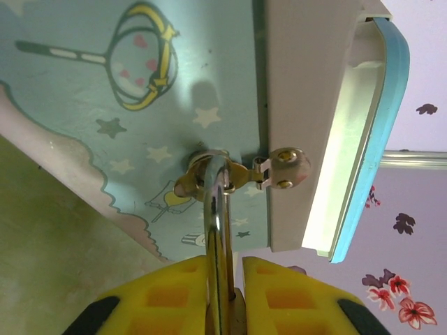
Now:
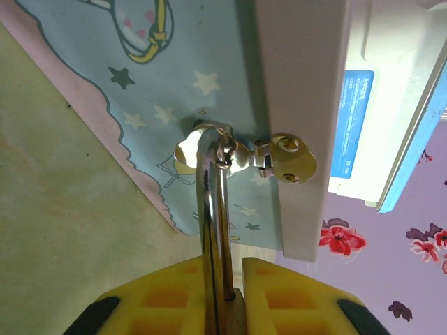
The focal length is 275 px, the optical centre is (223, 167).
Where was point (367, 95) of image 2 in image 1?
hidden
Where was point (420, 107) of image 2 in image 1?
[358, 158]
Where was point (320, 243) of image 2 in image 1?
hidden
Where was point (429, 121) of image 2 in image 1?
[368, 173]
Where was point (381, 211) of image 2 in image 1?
[333, 261]
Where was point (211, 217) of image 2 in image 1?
moved
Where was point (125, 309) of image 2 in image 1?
on the gripper
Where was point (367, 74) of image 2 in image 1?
hidden
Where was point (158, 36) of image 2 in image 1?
moved
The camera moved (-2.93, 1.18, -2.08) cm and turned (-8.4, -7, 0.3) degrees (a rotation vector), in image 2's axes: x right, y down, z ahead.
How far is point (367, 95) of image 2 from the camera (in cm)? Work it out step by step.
Match in image 1: hidden, so can't triangulate
Estimated depth ≈ 28.7 cm
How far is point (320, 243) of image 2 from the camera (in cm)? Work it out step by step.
Match in image 1: hidden, so can't triangulate
Estimated depth ≈ 65.6 cm
